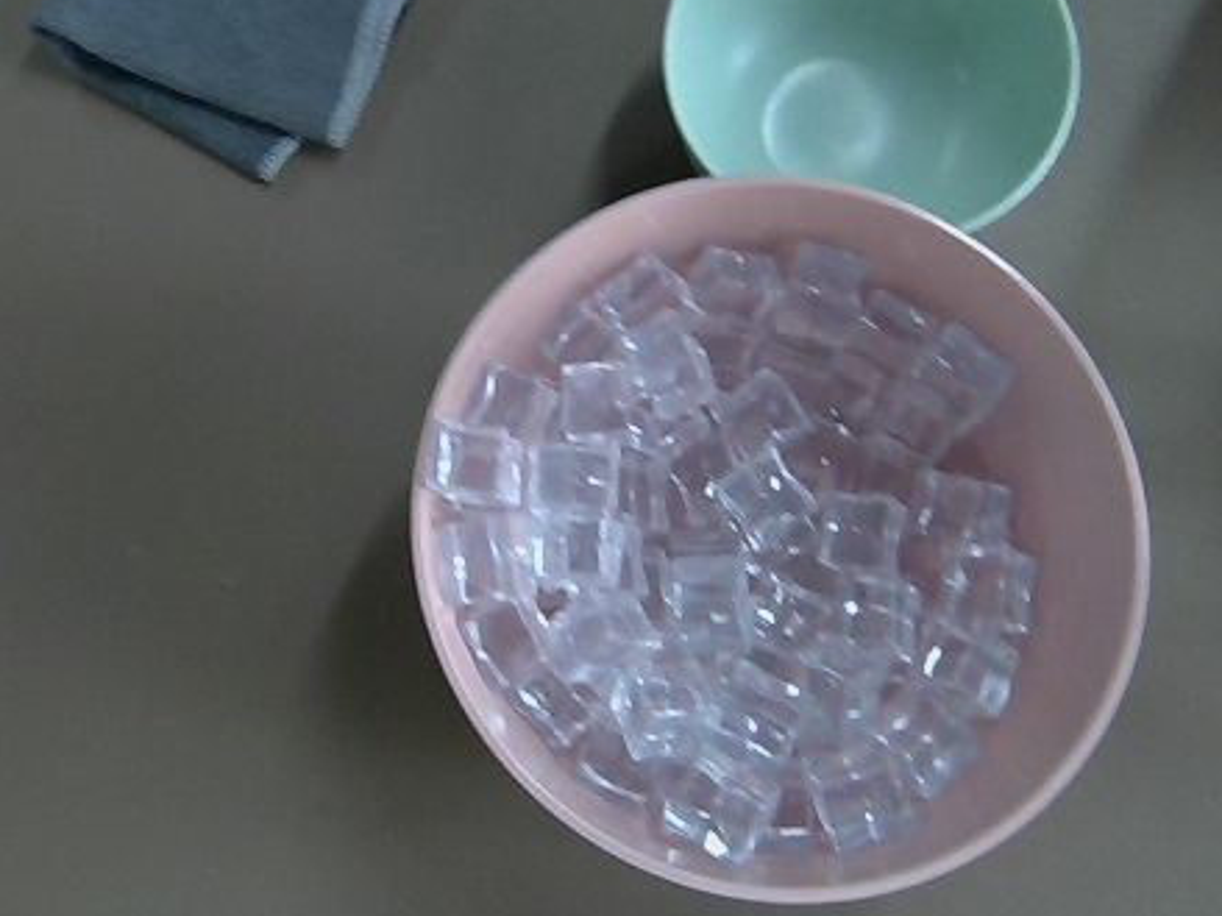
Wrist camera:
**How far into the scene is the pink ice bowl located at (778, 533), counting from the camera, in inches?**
Estimated at 15.6 in.

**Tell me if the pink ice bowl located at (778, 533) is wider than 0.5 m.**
no

